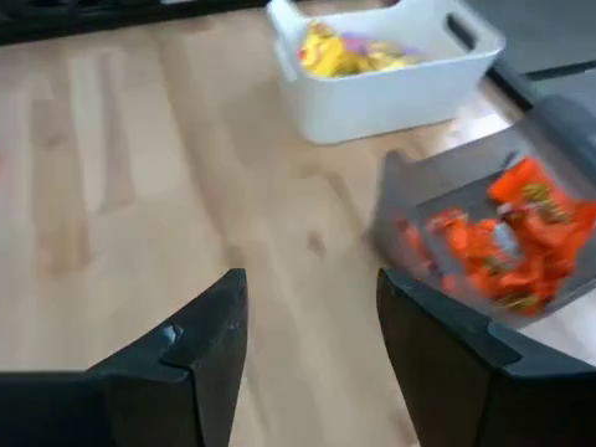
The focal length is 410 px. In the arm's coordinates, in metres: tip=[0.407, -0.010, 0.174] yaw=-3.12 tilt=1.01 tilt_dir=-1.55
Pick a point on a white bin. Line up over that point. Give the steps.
White bin: pixel (374, 103)
Spot straight below the gripper: (300, 425)
Offset right in the image ≈ 0.068 m
Offset up in the image ≈ 0.250 m
Image right, in the arm's axes = (cos(yaw), sin(yaw)) = (cos(-3.12), sin(-3.12)) = (-1.000, -0.022)
Image up, in the arm's axes = (-sin(yaw), cos(yaw)) = (0.022, -1.000)
Move = offset right × image right + offset up × image up = 0.068 × (-1.000, -0.022) + 0.250 × (0.022, -1.000) = (-0.062, -0.251) m
Goal = tip + move = (0.407, -0.010) + (-0.062, -0.251) = (0.345, -0.261) m
Length of the move = √((-0.062)² + (-0.251)²) = 0.259 m
Lined up to begin with (within 0.02 m)? 0.259 ≥ 0.02, so no
